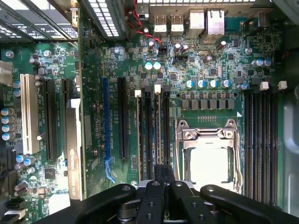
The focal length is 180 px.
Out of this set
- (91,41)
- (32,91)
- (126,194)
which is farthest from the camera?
(32,91)

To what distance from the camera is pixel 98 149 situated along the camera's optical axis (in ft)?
0.57

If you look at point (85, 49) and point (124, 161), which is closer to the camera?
point (85, 49)

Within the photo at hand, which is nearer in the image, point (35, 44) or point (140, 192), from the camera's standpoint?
point (140, 192)

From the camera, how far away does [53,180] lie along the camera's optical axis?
0.21 m

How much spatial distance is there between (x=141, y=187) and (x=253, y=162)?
0.16m

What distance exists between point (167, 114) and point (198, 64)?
68mm

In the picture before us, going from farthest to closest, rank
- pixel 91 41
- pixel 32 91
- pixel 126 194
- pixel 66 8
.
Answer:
pixel 32 91
pixel 91 41
pixel 66 8
pixel 126 194

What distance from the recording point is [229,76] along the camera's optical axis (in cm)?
21.0

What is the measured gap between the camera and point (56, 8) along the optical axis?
0.442 ft

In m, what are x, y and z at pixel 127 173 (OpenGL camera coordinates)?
(-0.025, -0.069, -0.212)

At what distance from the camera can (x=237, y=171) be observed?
21.1 centimetres

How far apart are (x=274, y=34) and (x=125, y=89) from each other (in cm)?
18.3

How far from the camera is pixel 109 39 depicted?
202mm

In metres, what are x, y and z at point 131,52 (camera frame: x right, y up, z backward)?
(-0.020, 0.070, -0.208)

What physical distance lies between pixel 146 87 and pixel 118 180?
0.11 m

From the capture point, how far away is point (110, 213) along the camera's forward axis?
9.0 centimetres

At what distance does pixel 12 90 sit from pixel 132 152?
0.15 m

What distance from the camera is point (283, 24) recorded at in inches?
8.26

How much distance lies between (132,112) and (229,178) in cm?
13.4

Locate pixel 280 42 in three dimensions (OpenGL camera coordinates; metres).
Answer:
(0.152, 0.084, -0.211)

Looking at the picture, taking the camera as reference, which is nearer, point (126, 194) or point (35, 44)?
point (126, 194)

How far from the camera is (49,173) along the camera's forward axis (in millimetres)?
210
